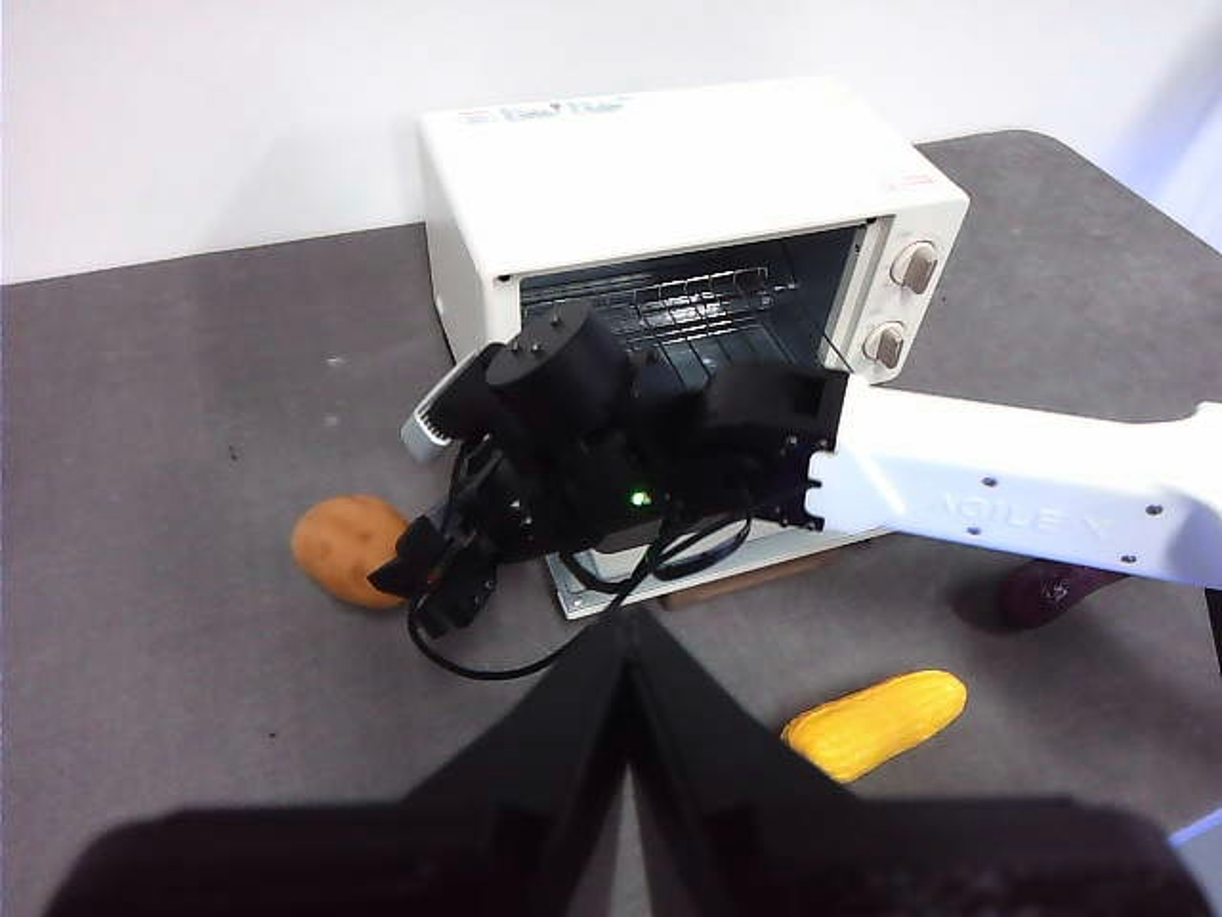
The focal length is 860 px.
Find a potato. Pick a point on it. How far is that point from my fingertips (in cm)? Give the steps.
Where the fingertips would meet: pixel (631, 668), depth ≈ 12.3 cm
Potato: pixel (346, 535), depth ≈ 56.5 cm
Ahead = object depth - fingertip depth = 56.5 - 12.3 = 44.2 cm
Right of the fingertips ≈ -18.2 cm
Down from the fingertips ≈ 2.0 cm
Distance = √(ahead² + right² + down²) = √(44.2² + (-18.2)² + 2.0²) = 47.8 cm
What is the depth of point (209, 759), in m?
0.514
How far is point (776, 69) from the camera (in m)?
0.939
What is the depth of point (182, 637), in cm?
56.7
